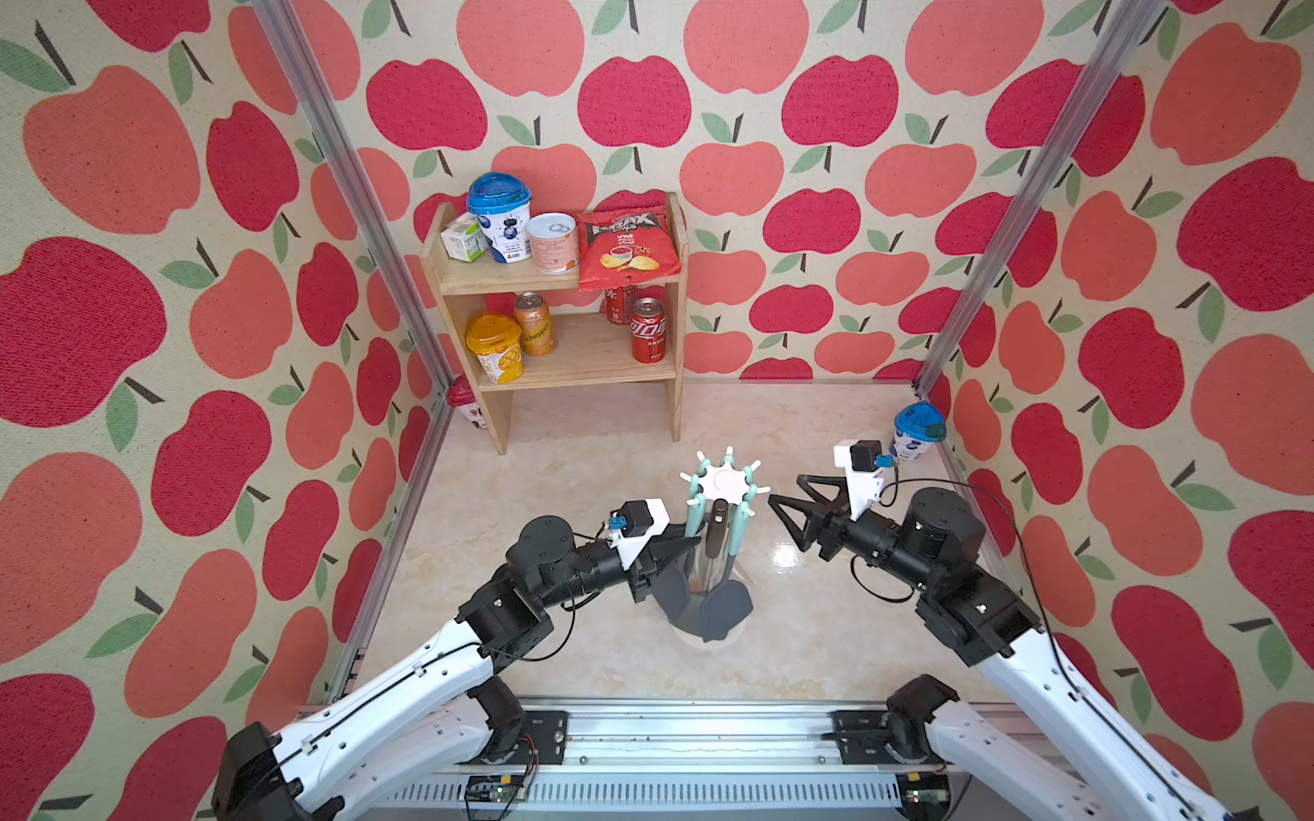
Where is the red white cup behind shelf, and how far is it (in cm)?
(460, 395), 107.0 cm
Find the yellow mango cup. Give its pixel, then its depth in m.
(499, 357), 0.879 m
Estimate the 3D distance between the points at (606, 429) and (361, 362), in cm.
49.9
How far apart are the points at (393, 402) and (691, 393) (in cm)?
66.0
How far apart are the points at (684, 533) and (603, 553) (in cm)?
10.8
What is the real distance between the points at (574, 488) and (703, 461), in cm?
51.8
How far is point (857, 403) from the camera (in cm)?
119.5
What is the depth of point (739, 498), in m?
0.561
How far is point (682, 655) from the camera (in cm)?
83.7
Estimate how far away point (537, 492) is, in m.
1.033
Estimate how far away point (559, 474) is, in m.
1.071
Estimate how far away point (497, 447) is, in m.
1.082
